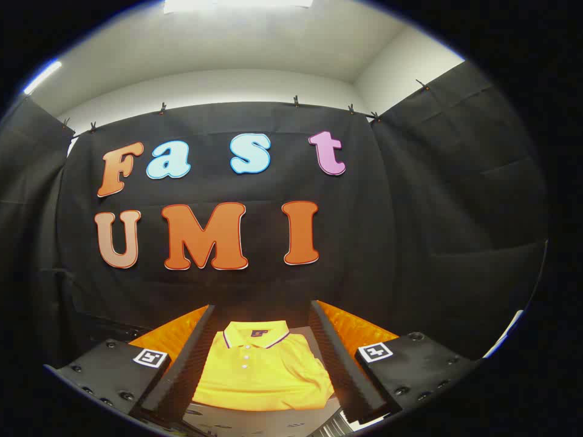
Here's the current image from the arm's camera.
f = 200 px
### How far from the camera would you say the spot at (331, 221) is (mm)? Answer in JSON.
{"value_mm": 1012}

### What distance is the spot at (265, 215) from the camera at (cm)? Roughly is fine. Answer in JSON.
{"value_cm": 92}

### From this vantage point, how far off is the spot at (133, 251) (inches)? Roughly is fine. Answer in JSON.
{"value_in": 28}

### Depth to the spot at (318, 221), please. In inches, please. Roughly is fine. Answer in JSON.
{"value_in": 39}

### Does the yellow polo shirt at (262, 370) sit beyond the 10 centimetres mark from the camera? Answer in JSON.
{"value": true}

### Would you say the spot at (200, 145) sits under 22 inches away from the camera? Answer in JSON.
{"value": false}

